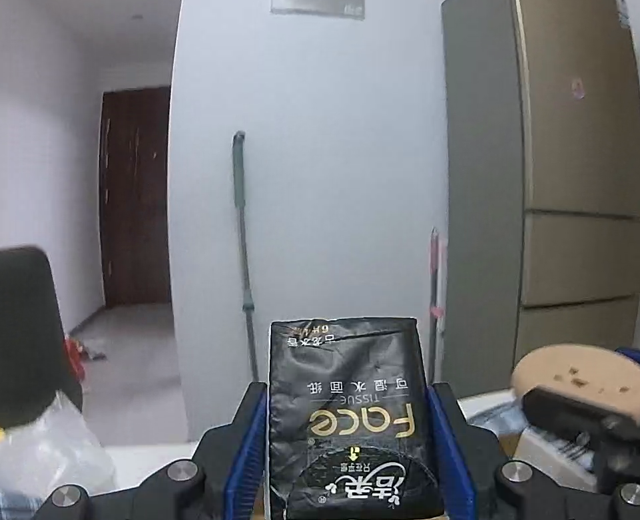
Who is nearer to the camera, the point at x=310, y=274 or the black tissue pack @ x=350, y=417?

the black tissue pack @ x=350, y=417

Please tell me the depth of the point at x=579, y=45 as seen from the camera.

2.9 ft

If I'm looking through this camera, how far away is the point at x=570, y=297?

3.2 ft

